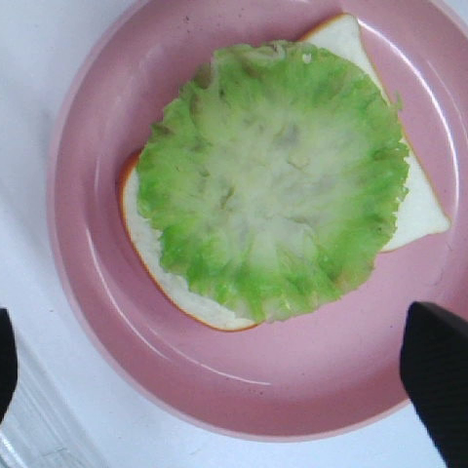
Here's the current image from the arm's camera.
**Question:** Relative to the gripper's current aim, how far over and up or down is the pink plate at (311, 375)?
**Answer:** Right by 0.052 m and down by 0.089 m

